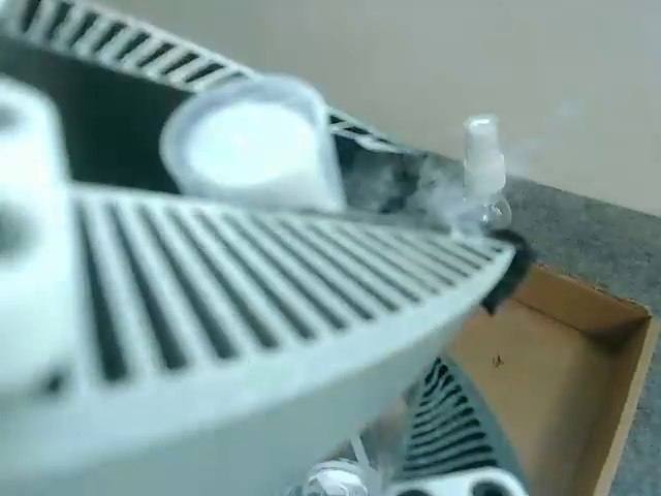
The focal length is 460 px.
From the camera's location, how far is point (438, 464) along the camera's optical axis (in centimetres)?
8.4

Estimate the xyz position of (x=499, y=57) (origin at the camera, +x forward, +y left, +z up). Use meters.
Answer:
(0.388, -0.130, 0.159)

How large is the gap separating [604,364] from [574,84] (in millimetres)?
218

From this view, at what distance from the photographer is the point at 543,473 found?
0.859 feet

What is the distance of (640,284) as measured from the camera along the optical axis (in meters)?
0.362

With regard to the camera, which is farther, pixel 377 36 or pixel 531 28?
pixel 377 36

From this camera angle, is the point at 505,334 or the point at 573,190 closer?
the point at 505,334

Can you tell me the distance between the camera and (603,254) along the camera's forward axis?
385 mm

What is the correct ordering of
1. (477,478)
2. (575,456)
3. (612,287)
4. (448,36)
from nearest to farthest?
(477,478) → (575,456) → (612,287) → (448,36)

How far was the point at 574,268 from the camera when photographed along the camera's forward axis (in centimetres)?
37.6

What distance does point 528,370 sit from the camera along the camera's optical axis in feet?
1.012

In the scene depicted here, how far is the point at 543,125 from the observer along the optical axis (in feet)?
1.326

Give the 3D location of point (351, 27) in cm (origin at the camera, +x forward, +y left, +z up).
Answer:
(43.2, -0.9, 20.4)

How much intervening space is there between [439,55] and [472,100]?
5.0 centimetres

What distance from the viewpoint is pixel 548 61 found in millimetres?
373

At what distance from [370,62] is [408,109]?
5.7 cm

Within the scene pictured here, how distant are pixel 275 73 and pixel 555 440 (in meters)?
0.427

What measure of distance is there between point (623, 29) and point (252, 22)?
33.5 centimetres

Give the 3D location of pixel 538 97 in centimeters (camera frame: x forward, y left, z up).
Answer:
(39.2, -16.5, 12.7)

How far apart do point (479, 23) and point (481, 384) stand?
28.2 cm

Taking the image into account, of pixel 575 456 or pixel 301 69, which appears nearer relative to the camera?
pixel 575 456

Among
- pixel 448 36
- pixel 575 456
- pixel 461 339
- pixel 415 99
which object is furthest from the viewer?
pixel 415 99

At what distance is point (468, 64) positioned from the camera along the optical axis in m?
0.403
